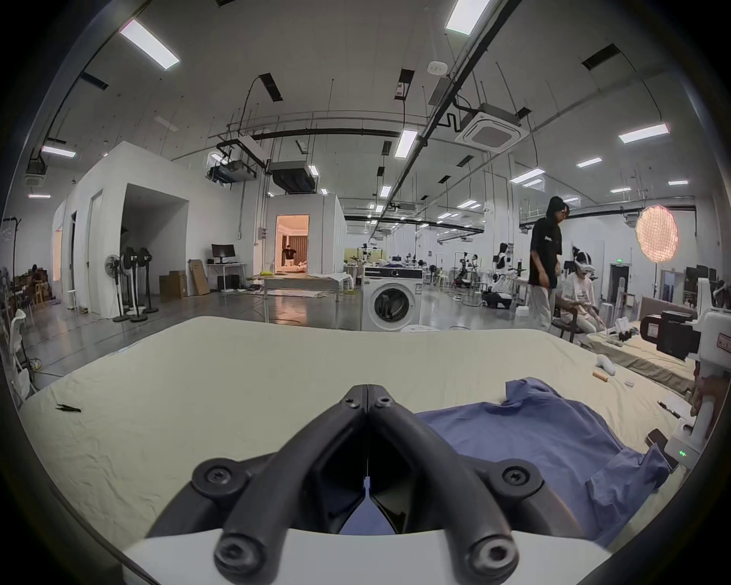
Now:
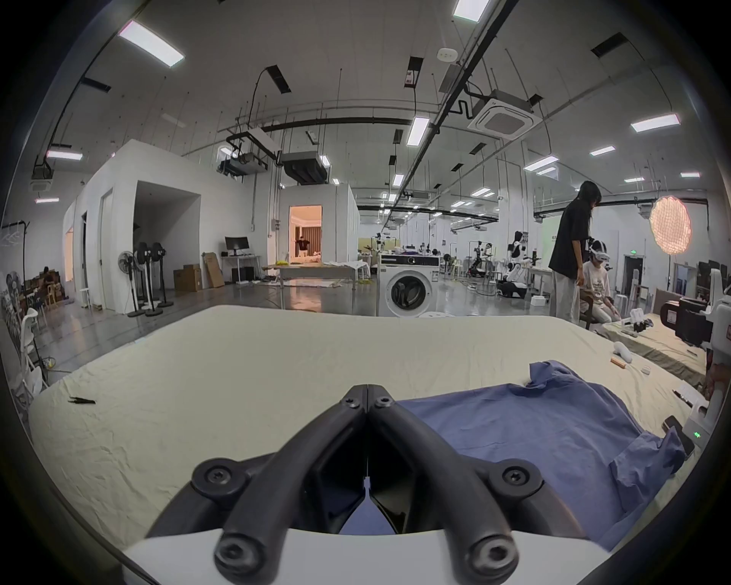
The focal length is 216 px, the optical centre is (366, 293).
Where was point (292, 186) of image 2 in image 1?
[280, 195]
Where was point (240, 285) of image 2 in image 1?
[225, 293]
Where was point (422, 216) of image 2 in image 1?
[408, 227]
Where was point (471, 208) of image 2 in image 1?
[457, 219]
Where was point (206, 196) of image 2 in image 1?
[194, 202]
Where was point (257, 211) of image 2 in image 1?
[244, 219]
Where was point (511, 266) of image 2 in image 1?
[496, 277]
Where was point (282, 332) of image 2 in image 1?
[262, 347]
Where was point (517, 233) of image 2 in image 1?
[503, 245]
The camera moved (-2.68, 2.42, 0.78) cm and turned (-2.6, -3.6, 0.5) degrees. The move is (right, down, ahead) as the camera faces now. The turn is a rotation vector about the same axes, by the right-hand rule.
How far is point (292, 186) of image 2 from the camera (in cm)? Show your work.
Same point in image 1: (280, 195)
Lens distortion: too large to triangulate
Estimated depth ≈ 633.5 cm
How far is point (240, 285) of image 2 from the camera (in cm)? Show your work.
Same point in image 1: (225, 293)
Lens distortion: too large to triangulate
Estimated depth ≈ 489.9 cm
